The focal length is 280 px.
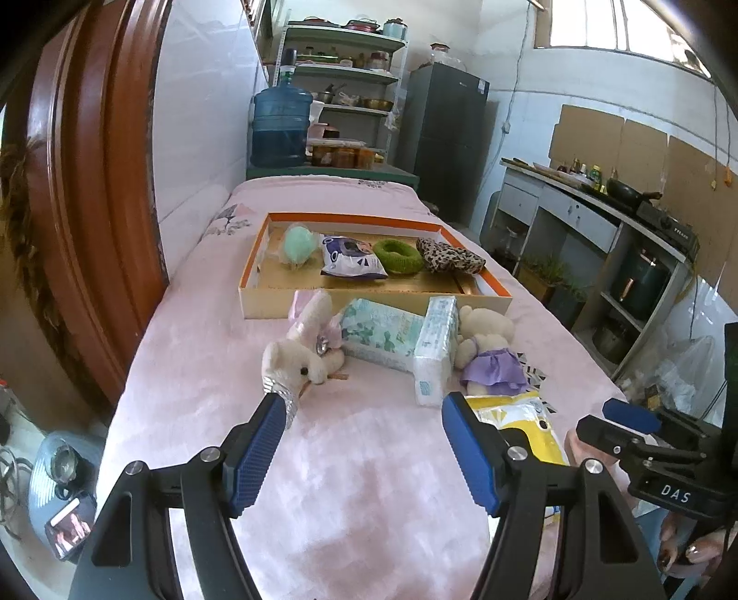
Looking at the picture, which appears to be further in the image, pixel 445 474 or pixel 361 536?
pixel 445 474

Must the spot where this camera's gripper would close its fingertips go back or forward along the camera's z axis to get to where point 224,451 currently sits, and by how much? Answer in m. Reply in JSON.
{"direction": "back", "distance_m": 0.058}

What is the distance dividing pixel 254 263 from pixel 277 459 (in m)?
0.230

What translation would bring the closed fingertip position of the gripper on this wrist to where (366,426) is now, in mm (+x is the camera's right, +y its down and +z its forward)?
(1, 36, 54)

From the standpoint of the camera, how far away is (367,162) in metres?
1.188

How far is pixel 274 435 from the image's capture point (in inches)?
3.84

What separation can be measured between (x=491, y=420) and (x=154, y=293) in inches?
14.45

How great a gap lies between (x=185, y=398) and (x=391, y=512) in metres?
0.161

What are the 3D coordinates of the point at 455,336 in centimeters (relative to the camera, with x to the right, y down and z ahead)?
(6.9, 1.1, 21.2)

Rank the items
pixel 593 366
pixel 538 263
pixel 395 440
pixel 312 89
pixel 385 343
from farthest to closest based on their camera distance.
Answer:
pixel 312 89 → pixel 538 263 → pixel 593 366 → pixel 385 343 → pixel 395 440

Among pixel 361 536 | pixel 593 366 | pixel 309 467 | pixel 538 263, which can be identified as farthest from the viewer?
pixel 538 263

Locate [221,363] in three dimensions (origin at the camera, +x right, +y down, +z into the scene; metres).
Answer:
(-0.117, 0.033, 0.208)

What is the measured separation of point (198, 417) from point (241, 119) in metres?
1.021

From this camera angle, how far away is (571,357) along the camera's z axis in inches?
11.09

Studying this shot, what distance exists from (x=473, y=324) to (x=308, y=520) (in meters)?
0.210

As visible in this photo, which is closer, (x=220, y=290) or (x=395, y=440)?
(x=395, y=440)

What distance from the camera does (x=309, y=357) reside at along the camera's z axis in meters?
0.173

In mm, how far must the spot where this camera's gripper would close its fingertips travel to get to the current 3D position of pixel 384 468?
64

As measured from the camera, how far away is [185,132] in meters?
0.295

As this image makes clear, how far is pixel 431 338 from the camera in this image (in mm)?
190

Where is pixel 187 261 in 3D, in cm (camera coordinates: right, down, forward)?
(-25.1, -8.5, 33.4)

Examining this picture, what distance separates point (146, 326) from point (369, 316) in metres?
0.254

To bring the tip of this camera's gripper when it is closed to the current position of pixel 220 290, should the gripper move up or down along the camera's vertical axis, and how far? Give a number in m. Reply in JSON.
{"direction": "up", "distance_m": 0.070}

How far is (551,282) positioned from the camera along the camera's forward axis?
1.246 meters

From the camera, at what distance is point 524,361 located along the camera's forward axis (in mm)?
265

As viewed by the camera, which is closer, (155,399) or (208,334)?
(155,399)

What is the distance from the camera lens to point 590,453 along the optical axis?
0.135 m
